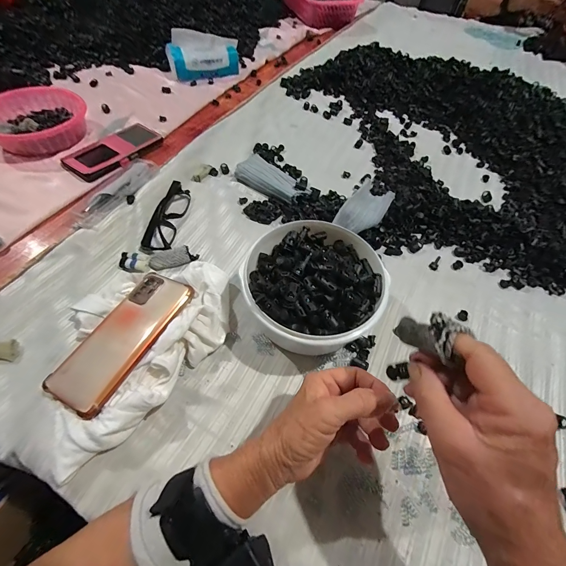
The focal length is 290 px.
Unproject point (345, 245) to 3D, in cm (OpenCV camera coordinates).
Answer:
(7.9, -4.8, 37.2)

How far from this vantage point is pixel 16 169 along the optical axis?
500 millimetres

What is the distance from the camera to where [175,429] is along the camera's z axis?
29.7 cm

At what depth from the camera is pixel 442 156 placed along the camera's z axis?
586 millimetres

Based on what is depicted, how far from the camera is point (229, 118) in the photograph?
2.055 ft

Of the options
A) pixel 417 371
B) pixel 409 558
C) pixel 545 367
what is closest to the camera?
pixel 417 371

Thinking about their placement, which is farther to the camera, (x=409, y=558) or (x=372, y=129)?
(x=372, y=129)

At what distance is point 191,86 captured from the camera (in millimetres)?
710

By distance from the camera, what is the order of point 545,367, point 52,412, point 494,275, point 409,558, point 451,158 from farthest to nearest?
point 451,158
point 494,275
point 545,367
point 52,412
point 409,558

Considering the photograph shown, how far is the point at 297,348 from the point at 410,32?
1248 mm

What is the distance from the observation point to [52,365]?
0.32 m

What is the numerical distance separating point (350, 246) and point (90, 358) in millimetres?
319

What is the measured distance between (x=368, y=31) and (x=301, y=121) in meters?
0.67

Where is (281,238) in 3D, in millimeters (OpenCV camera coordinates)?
(-2, -55, 364)

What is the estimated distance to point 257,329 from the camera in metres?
0.36

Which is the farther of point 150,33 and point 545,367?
point 150,33

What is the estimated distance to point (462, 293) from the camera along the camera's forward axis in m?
0.41

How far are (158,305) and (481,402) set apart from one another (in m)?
0.31

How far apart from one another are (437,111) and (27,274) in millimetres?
825

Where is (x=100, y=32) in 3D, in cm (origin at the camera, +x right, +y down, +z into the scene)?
(-48.9, -67.1, 78.5)

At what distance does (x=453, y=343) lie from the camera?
0.627ft

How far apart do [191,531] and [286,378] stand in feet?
0.51
